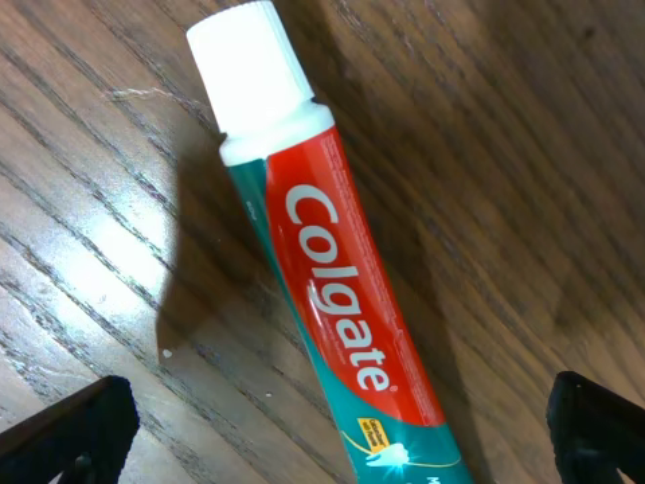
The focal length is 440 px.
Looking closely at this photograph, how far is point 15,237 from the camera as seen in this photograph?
0.099 metres

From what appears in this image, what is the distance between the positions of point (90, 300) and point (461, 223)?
89 mm

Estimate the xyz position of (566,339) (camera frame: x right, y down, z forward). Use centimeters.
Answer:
(6.3, 2.5, 11.0)

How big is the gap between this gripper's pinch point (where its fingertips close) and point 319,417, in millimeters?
25

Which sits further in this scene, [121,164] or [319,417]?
[319,417]

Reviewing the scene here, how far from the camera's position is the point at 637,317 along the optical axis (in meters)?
0.109

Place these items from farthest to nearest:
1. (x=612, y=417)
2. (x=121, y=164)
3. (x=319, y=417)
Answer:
(x=319, y=417) → (x=121, y=164) → (x=612, y=417)

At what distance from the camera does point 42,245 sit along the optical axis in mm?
100

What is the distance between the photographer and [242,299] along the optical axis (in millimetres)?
105

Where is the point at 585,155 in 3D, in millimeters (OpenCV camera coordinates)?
(59, -19, 96)

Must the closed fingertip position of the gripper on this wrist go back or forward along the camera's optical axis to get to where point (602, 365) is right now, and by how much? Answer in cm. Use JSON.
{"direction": "forward", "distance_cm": 1.8}

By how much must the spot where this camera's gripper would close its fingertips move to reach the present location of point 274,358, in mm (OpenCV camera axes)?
(-13, -5, 15)

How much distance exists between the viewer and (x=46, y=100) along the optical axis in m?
0.090

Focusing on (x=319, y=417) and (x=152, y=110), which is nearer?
(x=152, y=110)

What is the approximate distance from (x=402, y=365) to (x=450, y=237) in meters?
0.032

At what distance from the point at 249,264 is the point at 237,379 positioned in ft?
0.105

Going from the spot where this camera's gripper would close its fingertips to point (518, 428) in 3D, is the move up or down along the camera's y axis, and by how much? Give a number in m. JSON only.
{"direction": "down", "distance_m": 0.018}

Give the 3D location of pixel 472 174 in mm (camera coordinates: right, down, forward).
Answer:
(33, -15, 97)

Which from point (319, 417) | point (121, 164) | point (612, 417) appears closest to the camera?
point (612, 417)

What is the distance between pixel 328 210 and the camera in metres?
0.076

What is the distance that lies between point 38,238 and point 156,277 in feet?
0.090

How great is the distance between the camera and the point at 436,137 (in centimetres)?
9.4

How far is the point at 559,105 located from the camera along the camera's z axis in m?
0.092

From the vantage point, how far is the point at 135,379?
111mm

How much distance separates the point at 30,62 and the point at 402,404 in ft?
0.341
